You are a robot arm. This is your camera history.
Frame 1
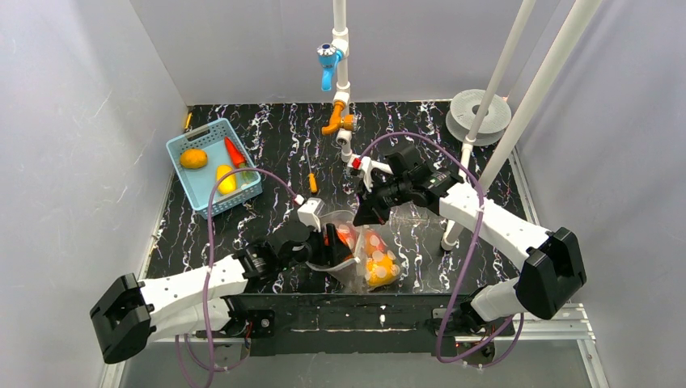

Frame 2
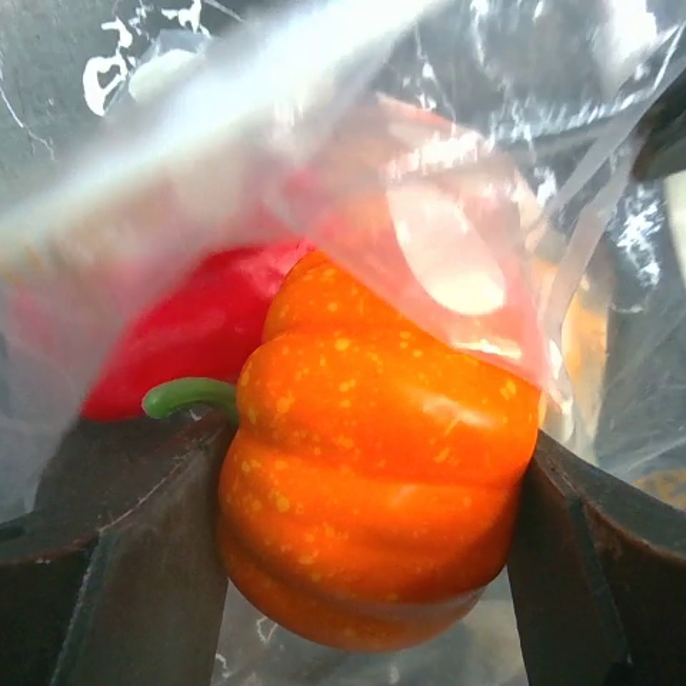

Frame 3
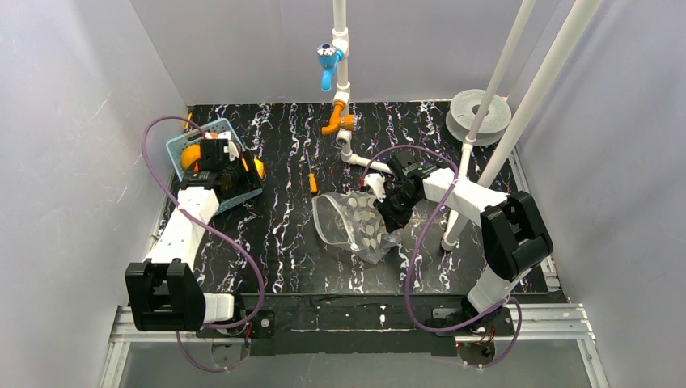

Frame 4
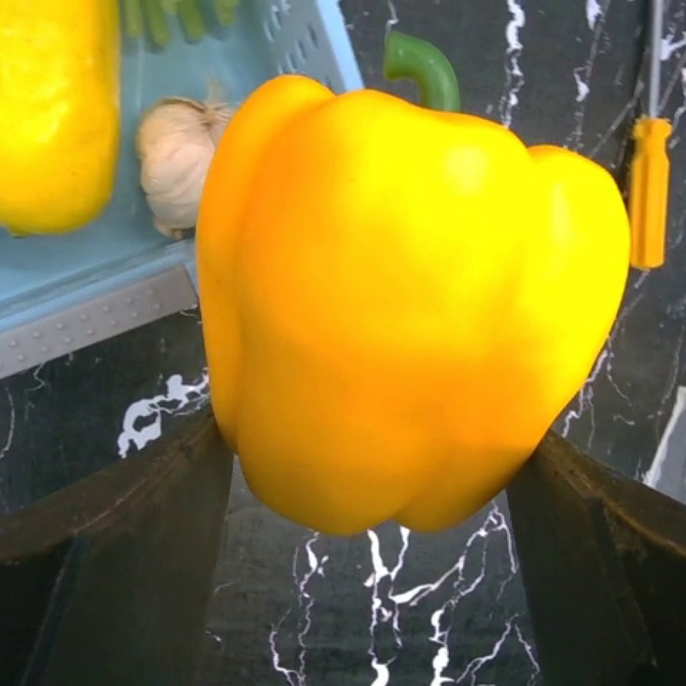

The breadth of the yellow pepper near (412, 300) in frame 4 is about 7.4cm.
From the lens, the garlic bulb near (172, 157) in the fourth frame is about 20.3cm away.
